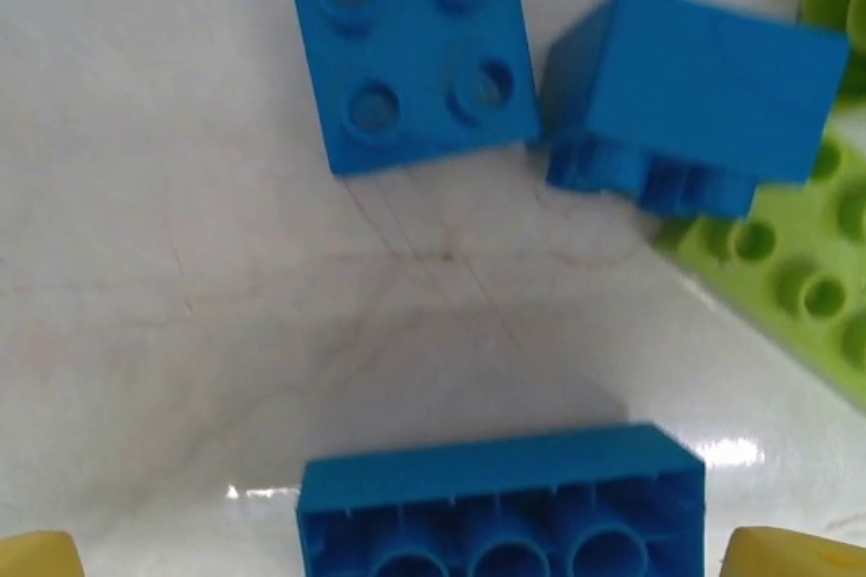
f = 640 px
To drag the tilted blue brick near (698,83) toward the centre of the photo, which way should it be pulled, left or right?
Left.

Suppose the square blue brick near (408,43) is pushed on its left side, camera view. Does it slide toward the tilted blue brick near (698,83)?
Yes.

If you read the image row by row starting at the bottom edge, which of the tilted blue brick near (698,83) or the upturned blue brick near (503,572) comes up first?
The upturned blue brick.

If the photo were rotated 90 degrees clockwise, which would be further left: the upturned blue brick near (503,572) or the square blue brick near (408,43)?
The upturned blue brick.

